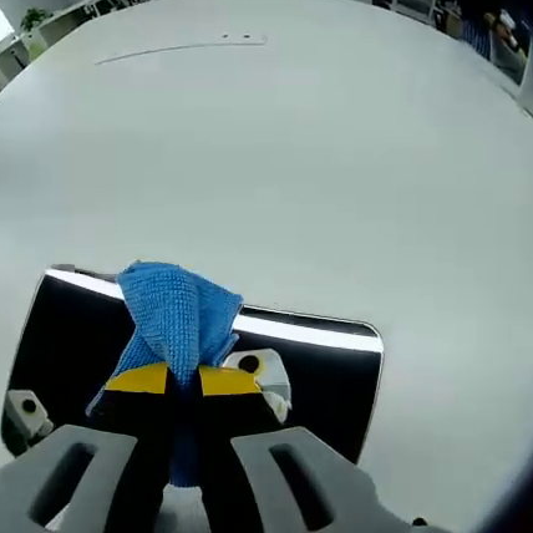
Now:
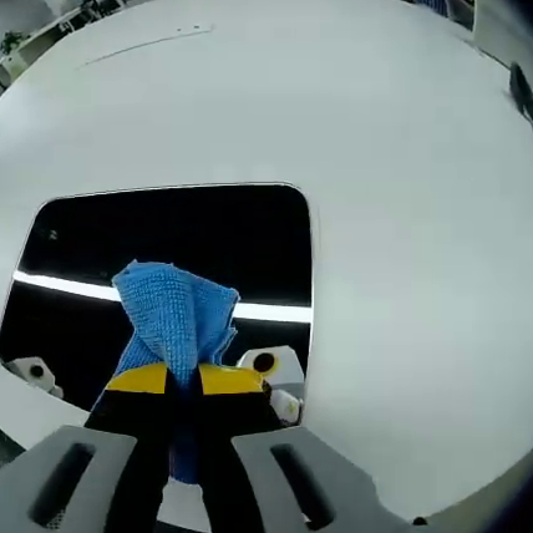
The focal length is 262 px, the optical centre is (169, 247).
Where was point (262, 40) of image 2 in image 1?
[323, 71]
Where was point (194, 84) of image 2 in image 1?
[248, 120]
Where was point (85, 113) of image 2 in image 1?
[105, 130]
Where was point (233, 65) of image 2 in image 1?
[294, 101]
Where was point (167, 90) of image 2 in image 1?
[212, 121]
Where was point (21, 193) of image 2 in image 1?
[21, 226]
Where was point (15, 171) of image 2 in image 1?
[16, 189]
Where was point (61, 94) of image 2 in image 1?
[78, 93]
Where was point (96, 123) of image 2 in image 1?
[119, 150]
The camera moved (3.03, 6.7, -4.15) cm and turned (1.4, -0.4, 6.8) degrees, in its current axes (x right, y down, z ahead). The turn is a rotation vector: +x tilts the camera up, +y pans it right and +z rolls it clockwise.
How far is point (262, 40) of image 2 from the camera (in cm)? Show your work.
In image 1: (323, 71)
Lens distortion: too large to triangulate
Estimated depth ~ 27.0 cm
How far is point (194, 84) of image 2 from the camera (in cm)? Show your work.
In image 1: (248, 120)
Lens distortion: too large to triangulate
Estimated depth ~ 25.2 cm
